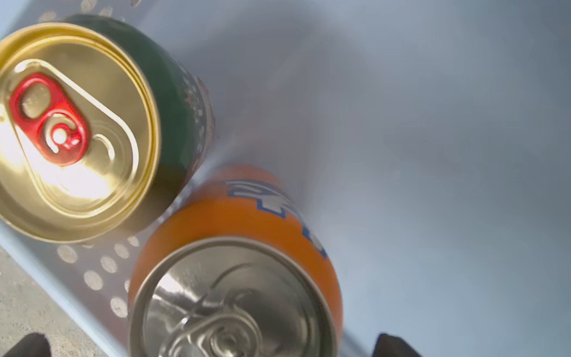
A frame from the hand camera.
Hey, which is nearer the camera, the spot at pixel (374,283) or the spot at pixel (175,339)?
=> the spot at pixel (175,339)
Hey, which is nearer the camera, the spot at pixel (180,221) or the spot at pixel (480,344)?
=> the spot at pixel (180,221)
Hey, which is nearer the camera, the spot at pixel (395,174) or the spot at pixel (33,71)?
=> the spot at pixel (33,71)
What depth would a depth sensor at the camera report for the spot at pixel (339,207)?
=> 21.2 cm
If you measured straight from the spot at pixel (33,71) to the spot at pixel (175,339) with a ruler, what would you get?
=> 7.7 cm
